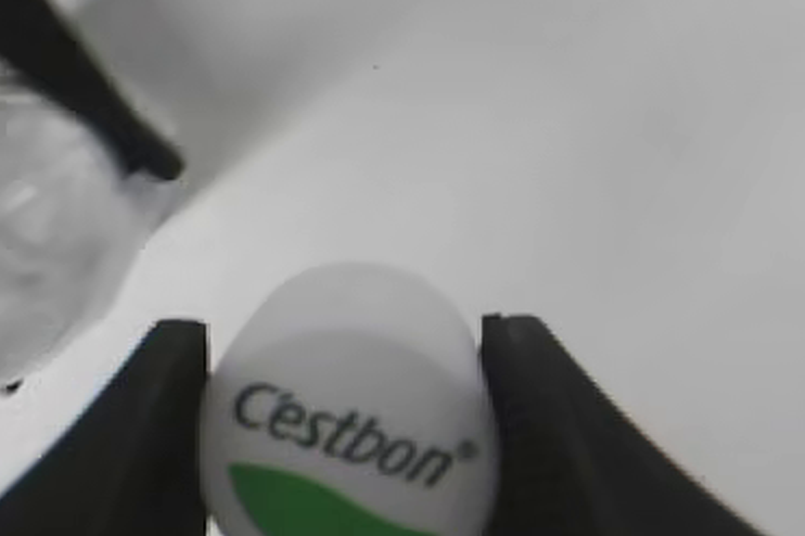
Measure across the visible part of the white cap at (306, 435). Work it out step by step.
True span ≈ 2.9 cm
Endpoints: (200, 435), (495, 435)
Apparent span = 495 - 200 = 295 px
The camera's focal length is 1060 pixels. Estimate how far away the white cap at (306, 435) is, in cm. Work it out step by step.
Distance from the camera = focal length * true span / apparent span = 1060 * 2.9 / 295 = 10.4 cm
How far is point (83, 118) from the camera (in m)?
0.243
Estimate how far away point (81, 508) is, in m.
0.081
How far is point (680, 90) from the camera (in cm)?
32.0
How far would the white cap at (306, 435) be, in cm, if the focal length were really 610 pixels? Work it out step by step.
Distance from the camera = focal length * true span / apparent span = 610 * 2.9 / 295 = 6.0 cm
